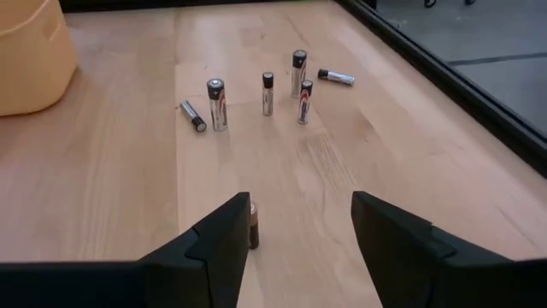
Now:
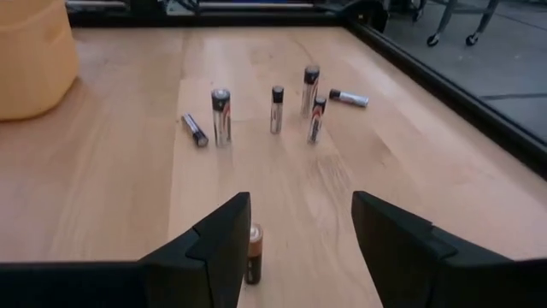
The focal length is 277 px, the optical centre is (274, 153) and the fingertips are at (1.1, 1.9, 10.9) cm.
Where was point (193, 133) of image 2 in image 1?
[192, 119]
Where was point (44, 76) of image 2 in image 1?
[47, 71]
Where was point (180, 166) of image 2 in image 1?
[183, 151]
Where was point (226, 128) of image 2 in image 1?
[222, 114]
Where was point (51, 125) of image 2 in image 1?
[59, 117]
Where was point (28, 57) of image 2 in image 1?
[32, 55]
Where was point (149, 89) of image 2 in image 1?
[147, 76]
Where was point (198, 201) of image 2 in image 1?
[202, 183]
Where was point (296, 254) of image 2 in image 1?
[288, 224]
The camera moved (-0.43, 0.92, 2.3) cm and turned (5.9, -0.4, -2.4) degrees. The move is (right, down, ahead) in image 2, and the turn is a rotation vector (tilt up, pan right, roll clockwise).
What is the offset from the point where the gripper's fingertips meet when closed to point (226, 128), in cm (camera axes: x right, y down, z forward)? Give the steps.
In image 1: (222, 114)
Lens distortion: small
Without the rotation = (222, 114) rotated by (-5.9, 0.4, 2.4) degrees = (226, 141)
Shift in y = 141 - 128 = 13 px
Pixels from centre = 141 - 153 = -12 px
Depth = (focal length * move down - pixels from centre * move ahead) / shift = (277 * 0.92 - (-12) * 2.3) / 13 = (254.84 - (-27.6)) / 13 = 282.44 / 13 = 21.7 cm
Right of the camera = (x - centre x) * depth / focal length = (226 - 274) * 21.7 / 277 = -3.8 cm
Down from the camera = (y - centre y) * depth / focal length = (128 - 153) * 21.7 / 277 = -2.0 cm
From the fingertips = (right, down, depth) - fingertips = (-3.8, -2.0, 21.7) - (1.1, 1.9, 10.9) = (-4.9, -3.9, 10.8) cm
Between the fingers? no
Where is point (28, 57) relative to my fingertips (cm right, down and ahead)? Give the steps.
In image 1: (32, 55)
Lens distortion: small
Without the rotation = (32, 55) rotated by (-5.9, 0.4, 2.4) degrees = (47, 77)
Shift in y = 77 - 57 = 20 px
Pixels from centre = 77 - 153 = -76 px
Depth = (focal length * move down - pixels from centre * move ahead) / shift = (277 * 0.92 - (-76) * 2.3) / 20 = (254.84 - (-174.8)) / 20 = 429.64 / 20 = 21.5 cm
Right of the camera ~ -19.4 cm
Down from the camera ~ -7.5 cm
From the fingertips = (right, down, depth) - fingertips = (-19.4, -7.5, 21.5) - (1.1, 1.9, 10.9) = (-20.5, -9.4, 10.6) cm
Between the fingers? no
